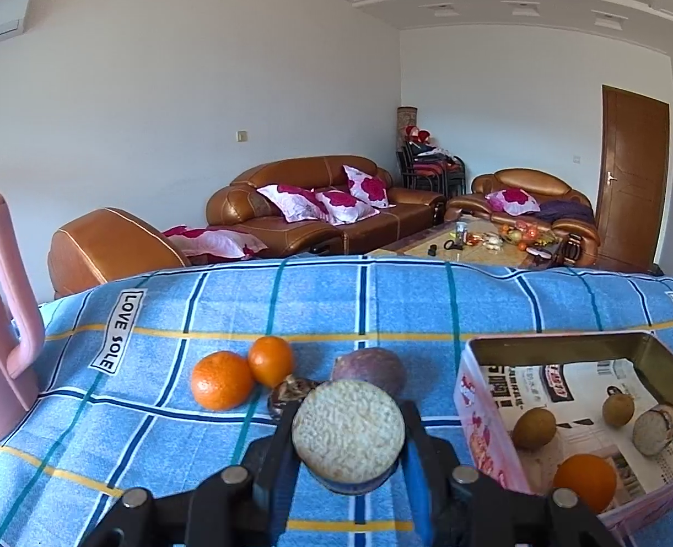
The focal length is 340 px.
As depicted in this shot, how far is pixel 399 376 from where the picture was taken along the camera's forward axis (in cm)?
20.5

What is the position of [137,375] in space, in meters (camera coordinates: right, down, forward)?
(-0.176, 0.082, 0.249)

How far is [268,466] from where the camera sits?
7.3 cm

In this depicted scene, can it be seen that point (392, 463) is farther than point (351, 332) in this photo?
No

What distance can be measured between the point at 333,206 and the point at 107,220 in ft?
5.471

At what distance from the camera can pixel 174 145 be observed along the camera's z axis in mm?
2075

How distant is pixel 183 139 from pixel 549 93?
3849 mm

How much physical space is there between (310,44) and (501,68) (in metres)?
2.292

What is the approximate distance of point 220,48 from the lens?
212.3 centimetres

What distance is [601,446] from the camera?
0.511 feet

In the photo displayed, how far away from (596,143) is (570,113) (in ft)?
1.492

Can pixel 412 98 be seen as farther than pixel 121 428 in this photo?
Yes

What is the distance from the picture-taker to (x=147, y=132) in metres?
1.892

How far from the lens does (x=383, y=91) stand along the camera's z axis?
12.506 feet

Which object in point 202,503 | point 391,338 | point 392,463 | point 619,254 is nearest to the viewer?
point 202,503

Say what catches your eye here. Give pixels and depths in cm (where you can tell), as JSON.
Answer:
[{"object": "cut fruit", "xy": [656, 429]}, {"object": "pink tin box", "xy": [486, 445], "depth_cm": 15.1}, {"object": "small dark shrivelled fruit", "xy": [294, 390], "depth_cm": 21.2}, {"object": "purple passion fruit", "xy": [368, 369], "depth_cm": 20.0}]

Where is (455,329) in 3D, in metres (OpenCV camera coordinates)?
(0.099, 0.045, 0.267)

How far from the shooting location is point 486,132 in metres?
3.612
